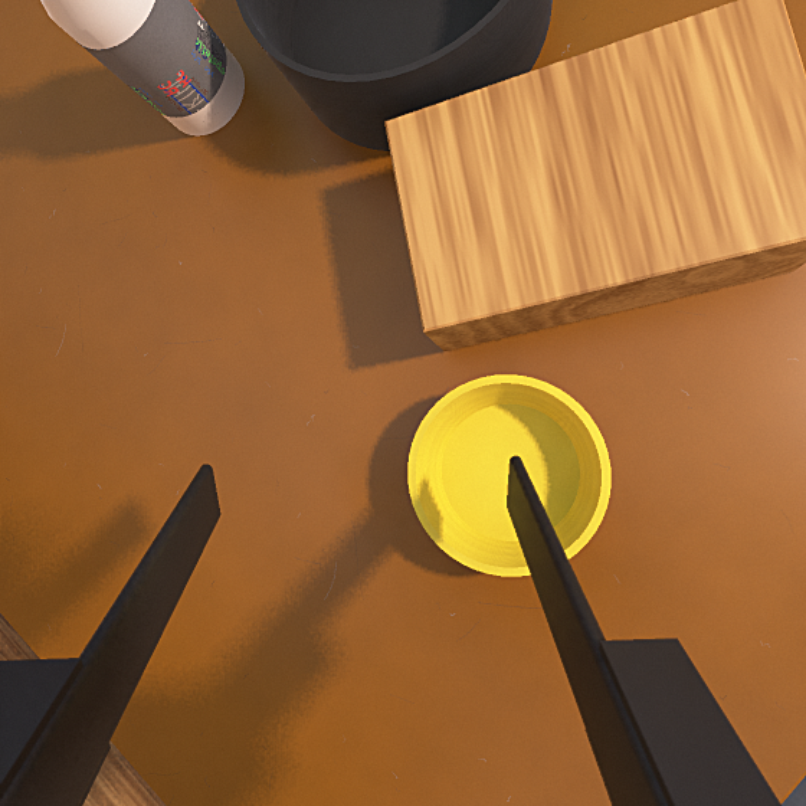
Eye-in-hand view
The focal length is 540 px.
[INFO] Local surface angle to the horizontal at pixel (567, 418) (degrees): 72 deg
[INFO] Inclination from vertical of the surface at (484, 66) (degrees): 2 deg
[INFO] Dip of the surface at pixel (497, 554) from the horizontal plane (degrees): 72 deg
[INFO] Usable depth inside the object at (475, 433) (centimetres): 1.9 cm
